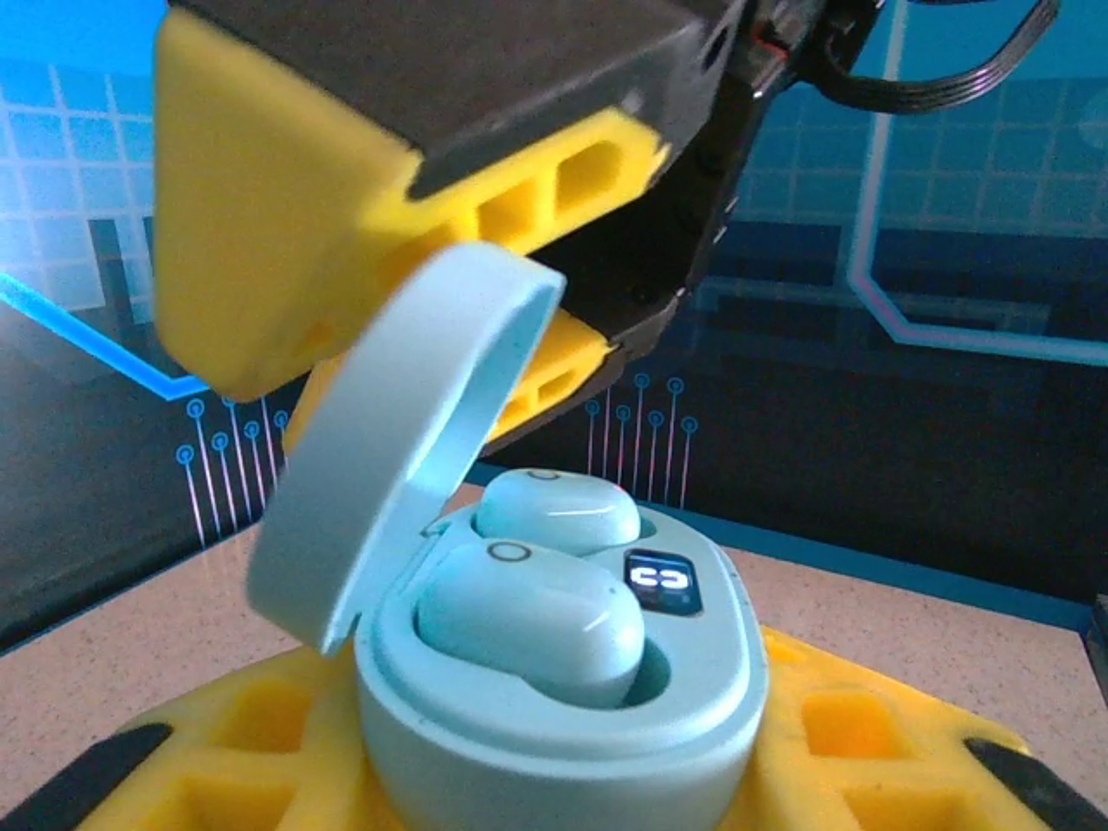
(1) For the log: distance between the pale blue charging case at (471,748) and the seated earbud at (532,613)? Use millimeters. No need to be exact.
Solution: 13
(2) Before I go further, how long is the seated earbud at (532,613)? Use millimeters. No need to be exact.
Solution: 21
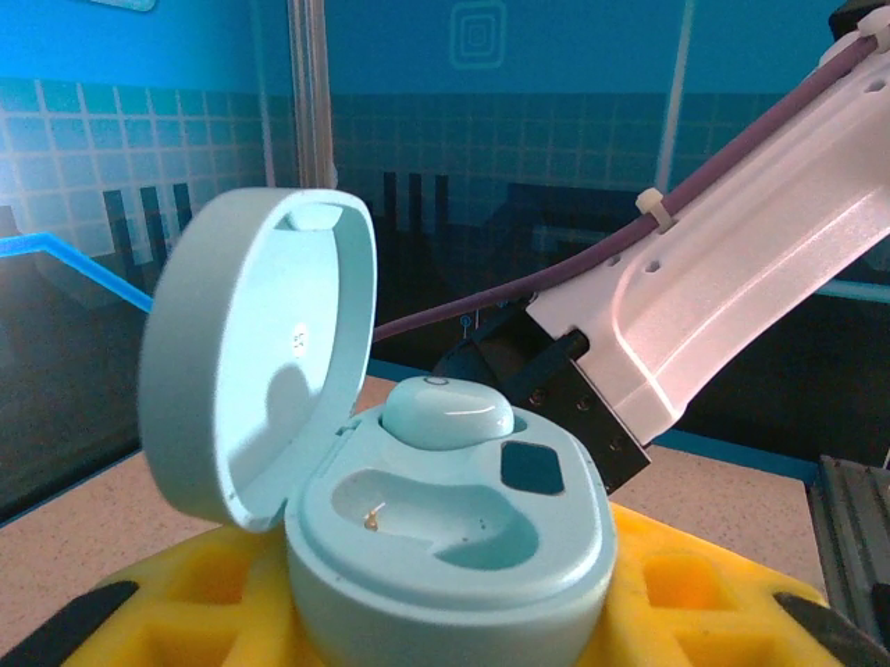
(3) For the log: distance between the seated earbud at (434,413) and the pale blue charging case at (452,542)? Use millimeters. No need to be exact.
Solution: 23
